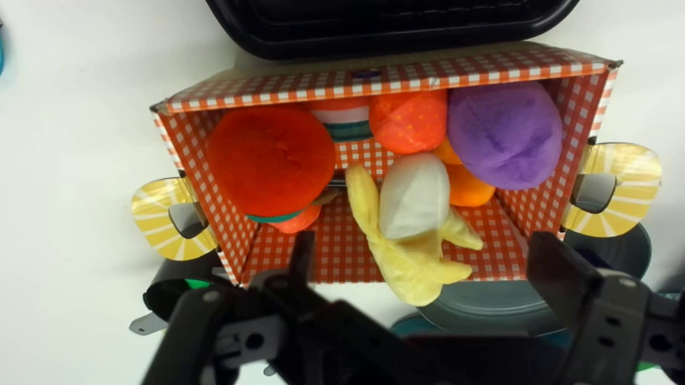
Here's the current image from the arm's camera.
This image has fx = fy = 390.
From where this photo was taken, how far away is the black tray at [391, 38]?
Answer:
About 26.8 cm
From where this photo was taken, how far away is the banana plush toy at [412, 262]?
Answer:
About 26.1 cm
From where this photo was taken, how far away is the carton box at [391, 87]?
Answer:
About 20.5 cm
